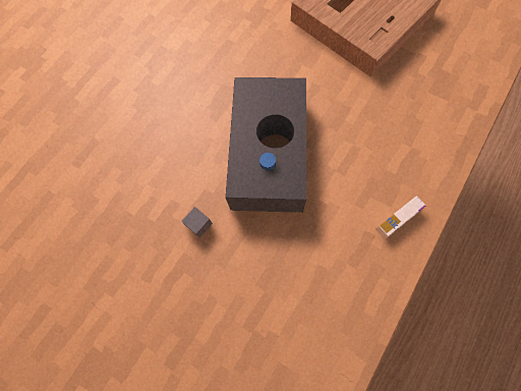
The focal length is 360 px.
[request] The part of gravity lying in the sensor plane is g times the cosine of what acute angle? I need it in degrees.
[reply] 71°
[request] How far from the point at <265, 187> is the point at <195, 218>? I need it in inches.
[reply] 3 inches
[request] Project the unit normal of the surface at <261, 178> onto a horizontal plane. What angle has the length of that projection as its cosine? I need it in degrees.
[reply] 90°
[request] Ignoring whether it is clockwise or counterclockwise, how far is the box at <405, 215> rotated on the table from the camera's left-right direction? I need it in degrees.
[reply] 37°
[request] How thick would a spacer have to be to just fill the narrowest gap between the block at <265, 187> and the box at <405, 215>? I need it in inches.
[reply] 3 inches
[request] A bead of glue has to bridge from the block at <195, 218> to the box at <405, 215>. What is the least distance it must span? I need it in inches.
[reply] 7 inches
